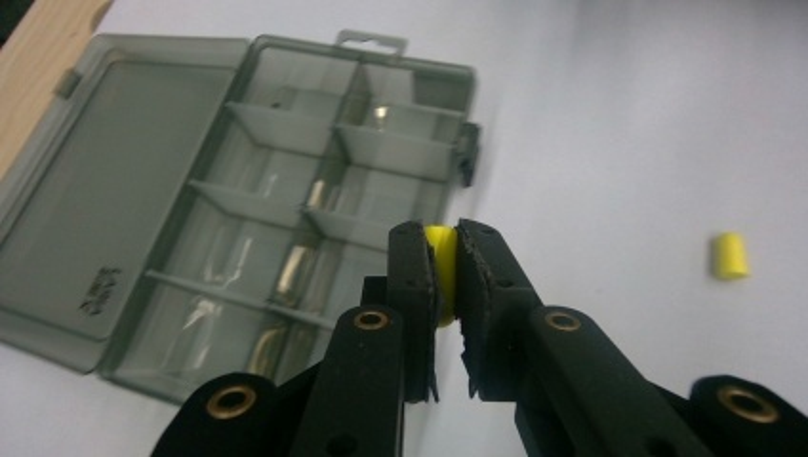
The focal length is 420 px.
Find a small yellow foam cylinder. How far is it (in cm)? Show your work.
Pixel: (730, 265)
Edge pixels: (731, 233), (731, 278)
Size in pixels = 278 − 233 = 45 px
Physical size ≈ 2.4 cm
Depth = focal length × physical size ÷ size in pixels = 420 × 2.4 ÷ 45 = 22.4 cm
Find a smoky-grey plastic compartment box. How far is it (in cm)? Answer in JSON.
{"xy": [227, 160], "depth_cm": 23.7}
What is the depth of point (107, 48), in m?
0.286
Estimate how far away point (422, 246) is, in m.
0.091
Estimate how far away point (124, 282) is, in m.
0.217
